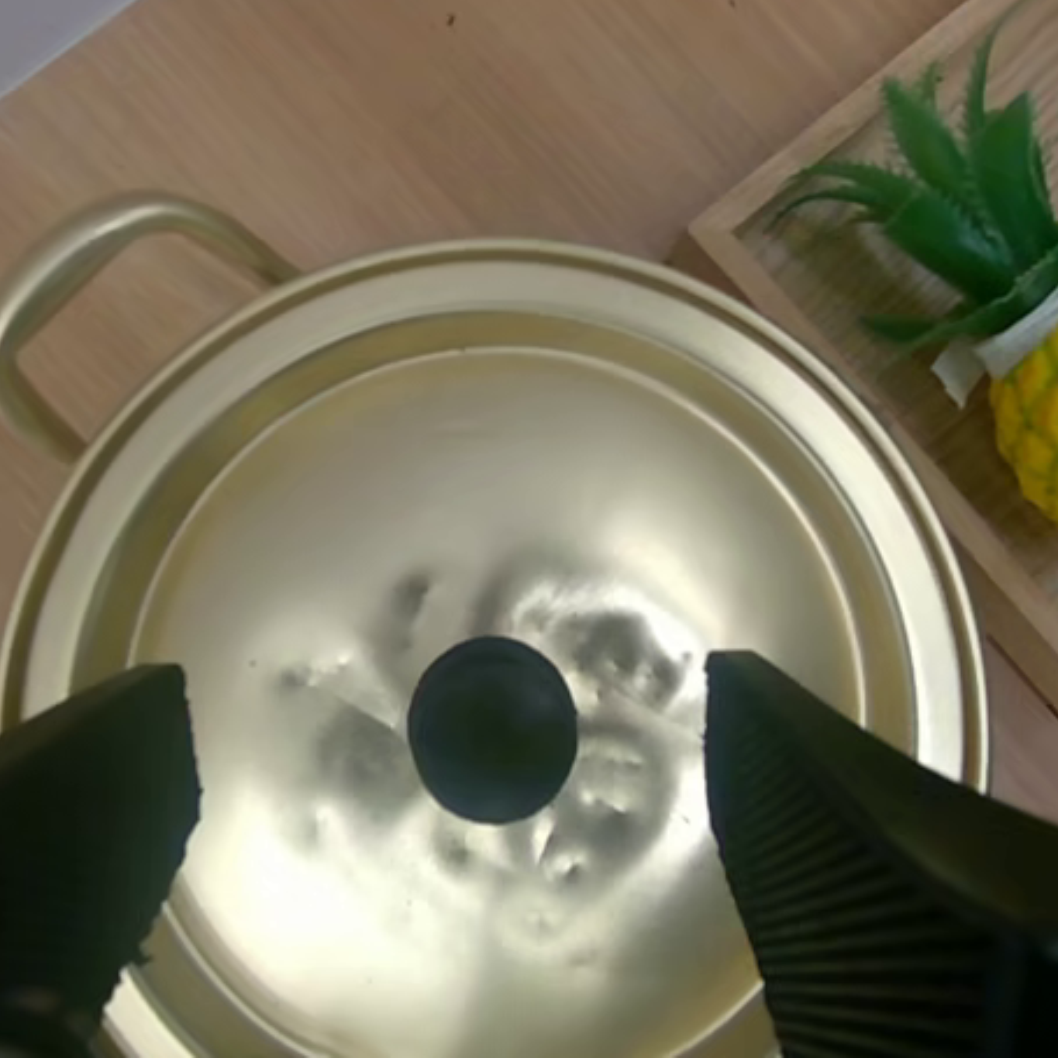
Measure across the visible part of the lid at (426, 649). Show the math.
True size ~ 16.8 cm
Endpoints: (8, 649), (977, 649)
Apparent size = 977 - 8 = 969 px
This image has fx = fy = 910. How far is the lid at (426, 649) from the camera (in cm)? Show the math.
Distance = focal length * true size / apparent size = 910 * 16.8 / 969 = 15.8 cm
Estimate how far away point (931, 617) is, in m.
0.163
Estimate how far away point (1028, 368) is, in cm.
19.8
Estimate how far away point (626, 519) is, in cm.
16.3
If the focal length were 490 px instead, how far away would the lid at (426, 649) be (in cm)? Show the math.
Distance = focal length * true size / apparent size = 490 * 16.8 / 969 = 8.5 cm
